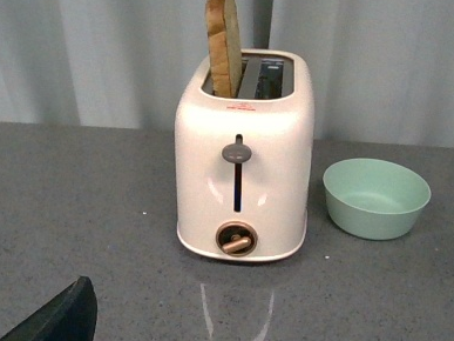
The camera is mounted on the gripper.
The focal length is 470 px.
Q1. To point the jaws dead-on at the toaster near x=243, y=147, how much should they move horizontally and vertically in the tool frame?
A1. It's 0.3 cm left and 8.7 cm down in the gripper's frame.

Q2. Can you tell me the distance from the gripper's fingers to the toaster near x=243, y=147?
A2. 29.0 cm away.

